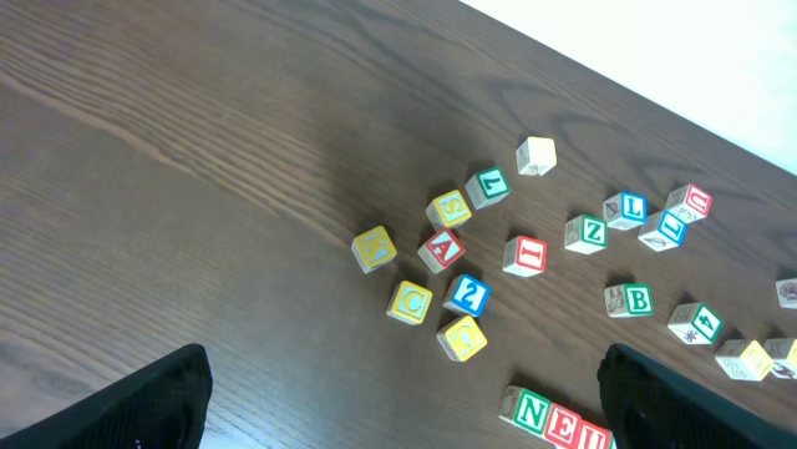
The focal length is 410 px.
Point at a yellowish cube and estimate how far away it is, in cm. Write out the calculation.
Position in the image: (371, 245)
Edges: (365, 232), (381, 265)
Span in the image = √((381 − 365)² + (265 − 232)²) = 37 px
Actual span ≈ 3.3 cm
Depth = focal length × actual span / span in the image = 410 × 3.3 / 37 = 36.6 cm
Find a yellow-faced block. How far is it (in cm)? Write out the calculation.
Position in the image: (411, 301)
Edges: (392, 296), (427, 310)
Span in the image = √((427 − 392)² + (310 − 296)²) = 38 px
Actual span ≈ 3.3 cm
Depth = focal length × actual span / span in the image = 410 × 3.3 / 38 = 35.6 cm
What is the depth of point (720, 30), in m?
0.418
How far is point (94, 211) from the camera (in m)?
0.354
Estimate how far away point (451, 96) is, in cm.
46.2
